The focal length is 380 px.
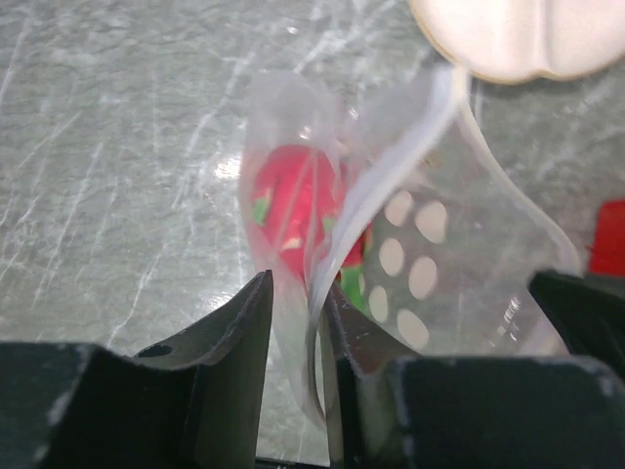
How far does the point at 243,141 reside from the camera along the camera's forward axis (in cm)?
37.5

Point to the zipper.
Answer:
(391, 161)

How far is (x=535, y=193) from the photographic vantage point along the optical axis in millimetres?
348

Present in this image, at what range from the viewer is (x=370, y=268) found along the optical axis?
365 mm

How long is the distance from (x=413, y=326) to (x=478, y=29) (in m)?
0.275

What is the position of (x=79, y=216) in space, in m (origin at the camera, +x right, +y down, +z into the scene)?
(-0.244, -0.022, 0.399)

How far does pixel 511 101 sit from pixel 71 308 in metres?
0.487

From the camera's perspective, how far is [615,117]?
33.7 centimetres

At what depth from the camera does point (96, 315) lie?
0.404 meters

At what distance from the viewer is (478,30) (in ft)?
1.090

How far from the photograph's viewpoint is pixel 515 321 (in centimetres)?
35.6

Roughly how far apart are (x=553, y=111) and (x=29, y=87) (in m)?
0.520

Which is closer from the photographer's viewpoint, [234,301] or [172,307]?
[234,301]

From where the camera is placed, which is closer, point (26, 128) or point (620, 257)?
point (620, 257)

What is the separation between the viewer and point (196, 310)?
0.391 metres

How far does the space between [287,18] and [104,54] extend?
7.55 inches

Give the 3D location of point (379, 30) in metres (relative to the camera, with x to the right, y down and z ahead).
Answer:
(0.064, -0.193, 0.355)
